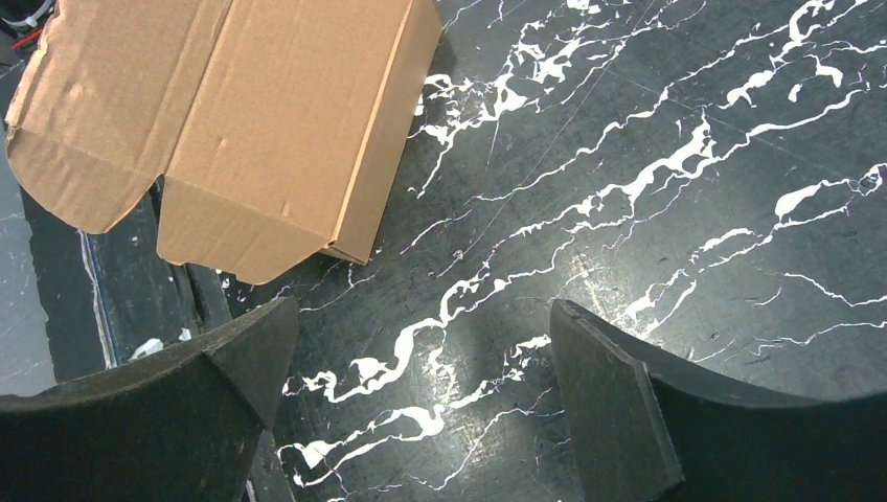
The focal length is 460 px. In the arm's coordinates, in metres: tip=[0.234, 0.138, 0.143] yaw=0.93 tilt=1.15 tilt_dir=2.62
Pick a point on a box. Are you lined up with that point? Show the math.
Box: at (245, 98)
Going straight down, the gripper lands at: (482, 340)
Gap right in the picture ≈ -0.089 m
Gap up in the picture ≈ 0.102 m
Picture right, in the arm's axes = (cos(yaw), sin(yaw)) = (cos(0.93), sin(0.93)) = (0.598, 0.802)
Picture up, in the arm's axes = (-sin(yaw), cos(yaw)) = (-0.802, 0.598)
Move = gap right × picture right + gap up × picture up = -0.089 × (0.598, 0.802) + 0.102 × (-0.802, 0.598) = (-0.135, -0.010) m
Goal = tip + move = (0.234, 0.138) + (-0.135, -0.010) = (0.099, 0.128) m
Distance to move = √((-0.135)² + (-0.010)²) = 0.135 m
Lined up (within 0.02 m)? 0.135 ≥ 0.02, so no
